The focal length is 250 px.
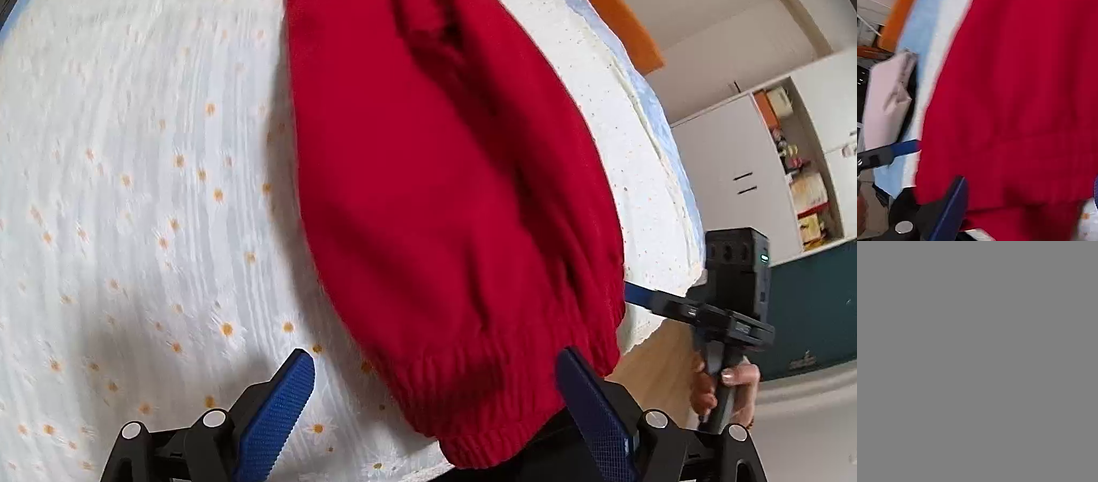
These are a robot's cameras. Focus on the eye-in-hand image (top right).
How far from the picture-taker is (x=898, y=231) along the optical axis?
7.8 centimetres

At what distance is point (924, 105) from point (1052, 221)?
0.52 meters

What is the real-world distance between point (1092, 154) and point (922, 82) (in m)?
0.61

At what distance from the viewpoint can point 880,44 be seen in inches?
51.00

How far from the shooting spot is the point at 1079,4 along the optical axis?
19.8 centimetres

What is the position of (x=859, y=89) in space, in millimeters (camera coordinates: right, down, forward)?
(-1495, -366, 2832)

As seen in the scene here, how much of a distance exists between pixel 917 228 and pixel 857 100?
10.267ft

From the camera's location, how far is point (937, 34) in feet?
2.36

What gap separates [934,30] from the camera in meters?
0.76

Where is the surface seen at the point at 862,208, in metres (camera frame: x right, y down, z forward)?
(-0.182, 0.131, 0.333)

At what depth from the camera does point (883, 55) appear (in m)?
2.29

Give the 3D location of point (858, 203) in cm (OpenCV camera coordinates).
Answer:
(-18.1, 12.0, 32.1)

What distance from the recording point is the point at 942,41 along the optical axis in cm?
65.4

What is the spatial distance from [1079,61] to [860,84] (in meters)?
3.10

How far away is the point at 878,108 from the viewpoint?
27.22 inches

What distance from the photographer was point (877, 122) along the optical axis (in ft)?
2.30
